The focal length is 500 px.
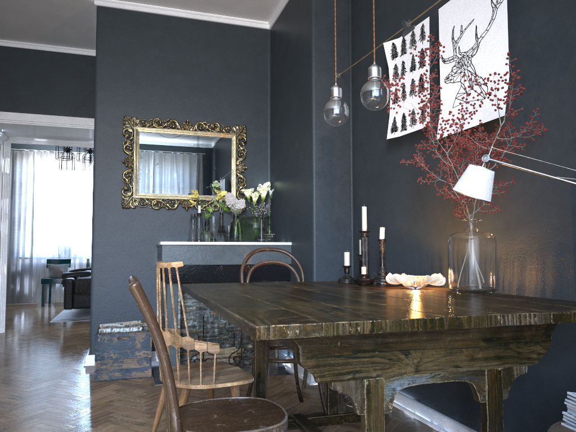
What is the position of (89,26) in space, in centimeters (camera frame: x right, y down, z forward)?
(-185, -184, 465)

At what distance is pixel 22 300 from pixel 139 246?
238 inches

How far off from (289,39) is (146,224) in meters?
1.92

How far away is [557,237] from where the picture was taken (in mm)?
1851

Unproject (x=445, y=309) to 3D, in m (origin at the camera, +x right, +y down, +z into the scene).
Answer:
(0.44, 0.24, 1.38)

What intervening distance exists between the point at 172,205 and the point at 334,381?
10.3 ft

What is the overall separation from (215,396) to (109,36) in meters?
3.03

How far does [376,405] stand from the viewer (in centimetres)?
134

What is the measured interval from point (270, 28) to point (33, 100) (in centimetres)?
249

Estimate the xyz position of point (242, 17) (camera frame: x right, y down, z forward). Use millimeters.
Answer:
(-407, -1853, 4482)

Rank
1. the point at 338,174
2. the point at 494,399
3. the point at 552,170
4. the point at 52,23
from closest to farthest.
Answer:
the point at 494,399 < the point at 552,170 < the point at 338,174 < the point at 52,23

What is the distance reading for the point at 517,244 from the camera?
2041 millimetres

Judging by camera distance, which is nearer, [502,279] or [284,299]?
[284,299]

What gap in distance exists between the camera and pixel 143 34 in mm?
4256

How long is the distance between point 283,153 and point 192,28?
1413 millimetres

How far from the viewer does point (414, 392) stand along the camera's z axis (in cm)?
275

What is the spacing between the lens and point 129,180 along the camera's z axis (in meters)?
4.11

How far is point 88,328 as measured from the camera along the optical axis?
595 centimetres

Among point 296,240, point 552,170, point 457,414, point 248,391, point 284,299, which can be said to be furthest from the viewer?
point 296,240

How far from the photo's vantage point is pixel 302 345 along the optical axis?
4.21 feet

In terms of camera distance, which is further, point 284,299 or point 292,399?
point 292,399

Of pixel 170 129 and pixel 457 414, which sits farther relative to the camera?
pixel 170 129

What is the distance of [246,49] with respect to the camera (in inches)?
178
